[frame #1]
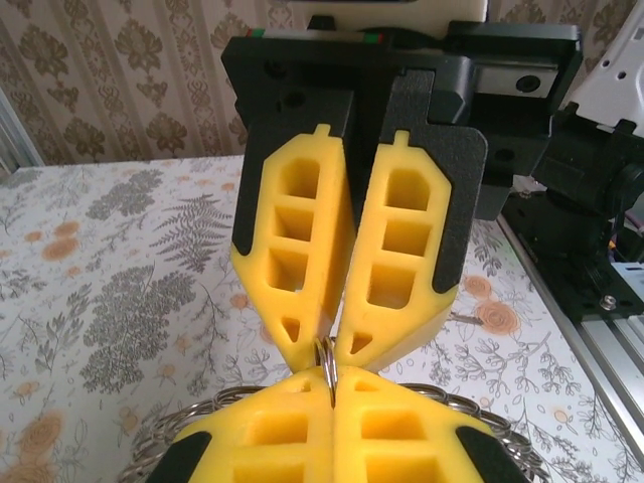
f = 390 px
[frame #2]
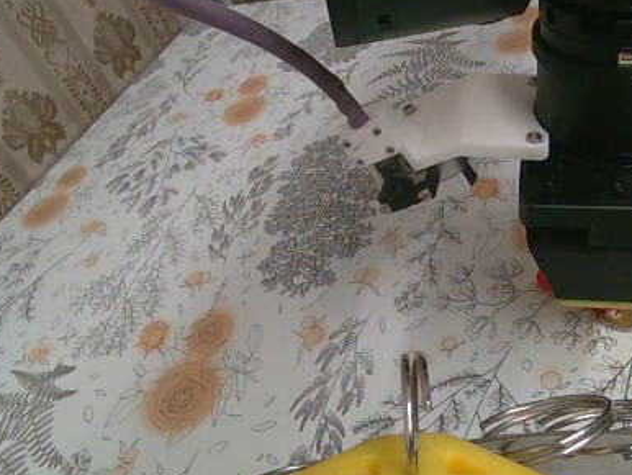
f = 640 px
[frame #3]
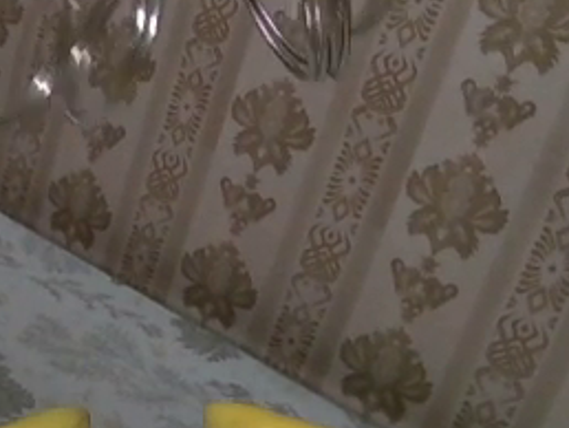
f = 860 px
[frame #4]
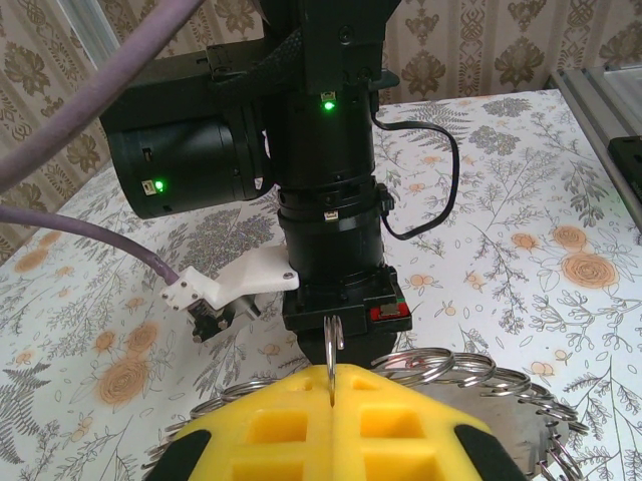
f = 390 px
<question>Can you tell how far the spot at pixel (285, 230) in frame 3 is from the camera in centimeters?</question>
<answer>66.7 cm</answer>
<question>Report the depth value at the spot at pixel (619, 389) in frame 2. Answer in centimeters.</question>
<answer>26.8 cm</answer>
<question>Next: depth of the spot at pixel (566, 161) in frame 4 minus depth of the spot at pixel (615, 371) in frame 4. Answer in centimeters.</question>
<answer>17.0 cm</answer>
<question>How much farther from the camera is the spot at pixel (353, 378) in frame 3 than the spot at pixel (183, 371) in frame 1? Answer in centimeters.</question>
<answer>33.5 cm</answer>
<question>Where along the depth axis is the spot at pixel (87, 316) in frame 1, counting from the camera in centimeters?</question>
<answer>39.0 cm</answer>
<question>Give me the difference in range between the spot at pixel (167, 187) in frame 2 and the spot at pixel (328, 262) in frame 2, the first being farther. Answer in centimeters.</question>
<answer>12.5 cm</answer>
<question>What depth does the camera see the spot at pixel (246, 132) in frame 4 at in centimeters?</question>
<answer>17.9 cm</answer>
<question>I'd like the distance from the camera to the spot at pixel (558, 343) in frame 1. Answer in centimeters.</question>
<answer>34.2 cm</answer>
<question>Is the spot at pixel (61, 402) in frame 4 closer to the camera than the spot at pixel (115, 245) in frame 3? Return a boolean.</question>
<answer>true</answer>
